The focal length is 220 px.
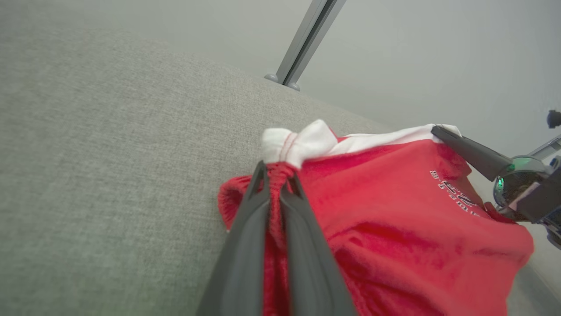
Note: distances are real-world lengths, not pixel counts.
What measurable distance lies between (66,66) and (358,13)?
52.6 centimetres

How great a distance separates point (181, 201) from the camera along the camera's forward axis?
0.11 metres

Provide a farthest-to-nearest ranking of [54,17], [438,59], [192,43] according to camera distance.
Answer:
[438,59], [192,43], [54,17]

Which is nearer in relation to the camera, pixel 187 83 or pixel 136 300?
pixel 136 300

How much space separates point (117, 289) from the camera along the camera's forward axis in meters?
0.08

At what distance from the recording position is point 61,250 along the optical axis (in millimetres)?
77

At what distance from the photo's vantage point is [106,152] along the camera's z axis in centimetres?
11.0

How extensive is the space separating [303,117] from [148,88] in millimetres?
146

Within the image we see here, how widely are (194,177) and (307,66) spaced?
1.675 feet

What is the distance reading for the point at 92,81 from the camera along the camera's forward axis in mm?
138

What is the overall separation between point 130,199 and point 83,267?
0.03 metres

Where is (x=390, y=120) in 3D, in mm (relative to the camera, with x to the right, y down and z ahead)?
(365, -104, 695)

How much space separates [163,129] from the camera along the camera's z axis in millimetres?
136

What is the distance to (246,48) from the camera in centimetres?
51.5

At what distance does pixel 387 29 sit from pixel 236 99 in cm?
48.3

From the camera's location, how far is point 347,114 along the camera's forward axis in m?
0.31

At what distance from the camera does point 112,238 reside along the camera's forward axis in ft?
0.29

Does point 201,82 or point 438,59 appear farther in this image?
point 438,59

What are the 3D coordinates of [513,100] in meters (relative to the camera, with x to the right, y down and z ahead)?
(0.760, -0.166, 0.650)

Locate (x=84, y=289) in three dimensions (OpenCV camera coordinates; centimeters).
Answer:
(-7.1, 5.0, 7.3)

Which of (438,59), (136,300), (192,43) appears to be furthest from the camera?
(438,59)

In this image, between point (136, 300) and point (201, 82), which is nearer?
point (136, 300)

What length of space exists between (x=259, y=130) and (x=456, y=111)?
78.7cm
